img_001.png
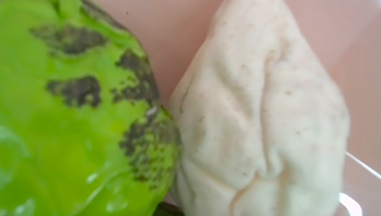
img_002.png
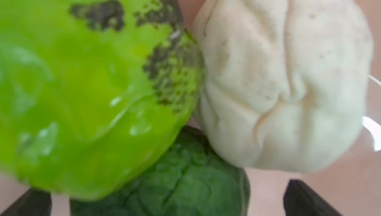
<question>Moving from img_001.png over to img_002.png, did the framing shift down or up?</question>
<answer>down</answer>
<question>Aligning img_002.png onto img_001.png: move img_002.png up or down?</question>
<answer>down</answer>
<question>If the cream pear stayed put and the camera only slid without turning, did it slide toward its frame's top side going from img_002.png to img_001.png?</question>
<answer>yes</answer>
